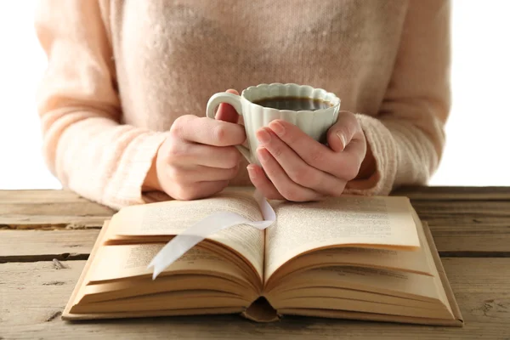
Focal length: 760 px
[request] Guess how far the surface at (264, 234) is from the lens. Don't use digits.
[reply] Sixty-three centimetres
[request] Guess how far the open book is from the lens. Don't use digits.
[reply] Fifty-eight centimetres
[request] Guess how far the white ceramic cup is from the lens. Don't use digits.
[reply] Sixty centimetres
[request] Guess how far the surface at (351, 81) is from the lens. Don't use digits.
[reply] Eighty-two centimetres
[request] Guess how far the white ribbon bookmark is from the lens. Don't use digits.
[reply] Fifty-eight centimetres
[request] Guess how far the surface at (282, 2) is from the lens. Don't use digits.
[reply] Eighty centimetres
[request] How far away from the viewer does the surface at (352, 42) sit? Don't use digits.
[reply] Eighty centimetres
